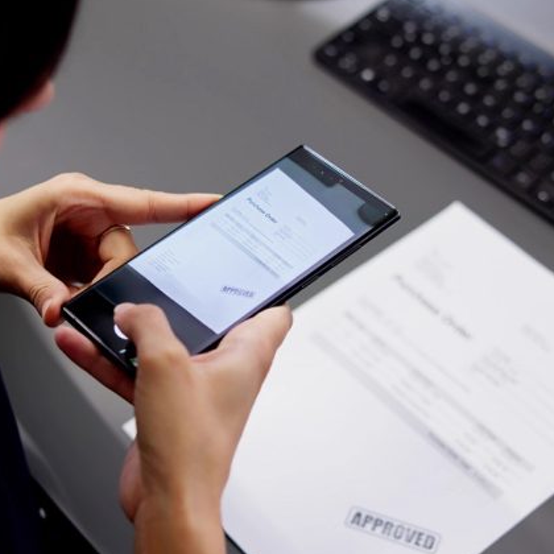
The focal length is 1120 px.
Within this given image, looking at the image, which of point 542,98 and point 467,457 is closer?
point 467,457

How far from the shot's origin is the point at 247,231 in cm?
71

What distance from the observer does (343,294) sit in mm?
824

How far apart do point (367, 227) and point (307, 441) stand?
5.9 inches

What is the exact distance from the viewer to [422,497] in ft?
2.38

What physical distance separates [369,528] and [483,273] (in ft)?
0.74

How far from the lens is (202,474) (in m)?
0.60

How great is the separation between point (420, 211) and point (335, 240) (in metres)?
0.18

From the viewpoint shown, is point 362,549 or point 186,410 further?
point 362,549

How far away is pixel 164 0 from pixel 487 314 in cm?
44

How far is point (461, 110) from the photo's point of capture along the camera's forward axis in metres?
0.92

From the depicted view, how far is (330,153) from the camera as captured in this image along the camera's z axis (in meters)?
0.91

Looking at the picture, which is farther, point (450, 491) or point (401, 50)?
point (401, 50)

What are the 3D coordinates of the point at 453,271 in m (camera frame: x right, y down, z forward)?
(0.13, 0.00, 0.84)

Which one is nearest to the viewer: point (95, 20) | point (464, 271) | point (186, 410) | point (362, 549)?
point (186, 410)

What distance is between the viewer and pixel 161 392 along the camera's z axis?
23.5 inches

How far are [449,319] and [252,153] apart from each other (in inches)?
8.5

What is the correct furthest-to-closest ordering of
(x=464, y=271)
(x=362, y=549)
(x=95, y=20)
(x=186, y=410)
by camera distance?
(x=95, y=20)
(x=464, y=271)
(x=362, y=549)
(x=186, y=410)

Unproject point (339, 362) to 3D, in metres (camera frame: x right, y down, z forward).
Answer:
(0.04, 0.06, 0.79)

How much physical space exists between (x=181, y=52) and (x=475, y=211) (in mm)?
303

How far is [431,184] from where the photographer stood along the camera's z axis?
89 centimetres

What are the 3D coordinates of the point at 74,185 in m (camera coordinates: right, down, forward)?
(-0.14, -0.06, 0.76)

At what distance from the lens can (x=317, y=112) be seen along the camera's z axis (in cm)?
94
